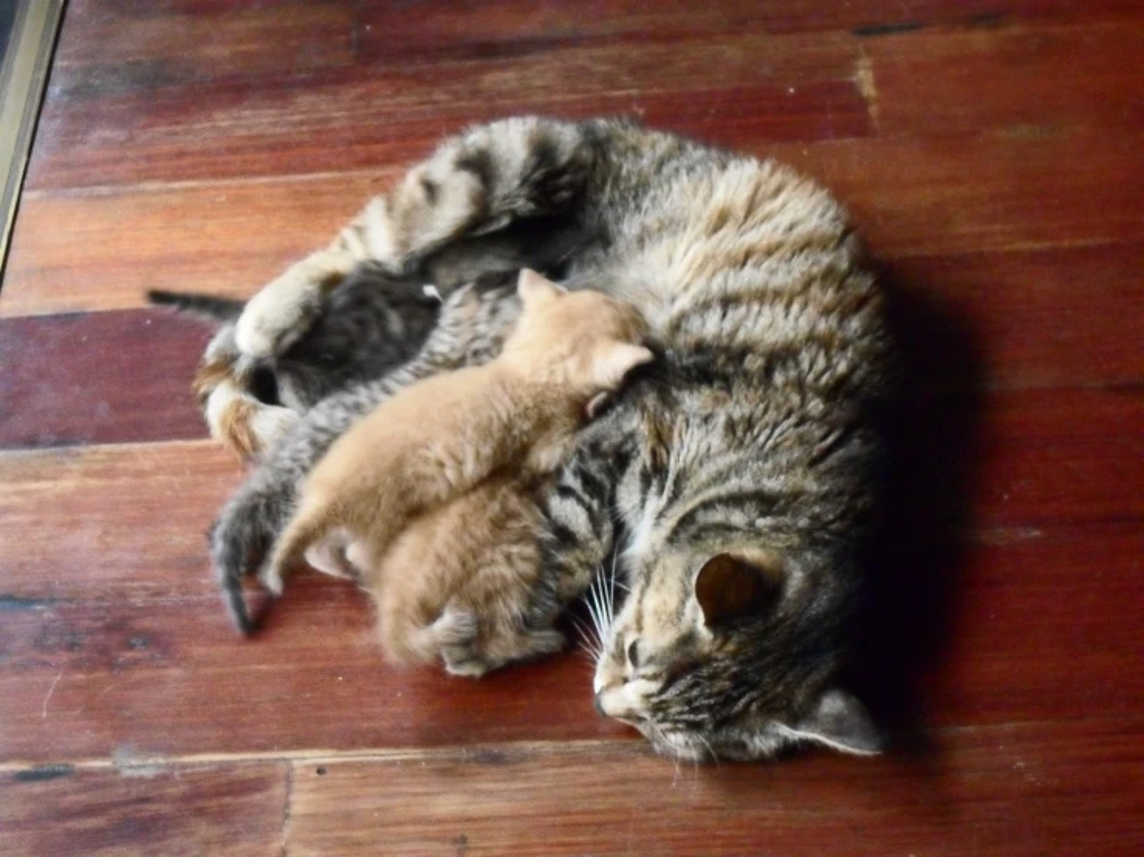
depth of the curled up cat at <677, 441>
a: 0.404 meters
b: 0.681 meters
-> b
I'm about to grab the curled up cat at <677, 441>. How wide is it?
a: 0.636 meters
b: 1.304 meters
c: 2.672 meters
d: 0.310 meters
-> d
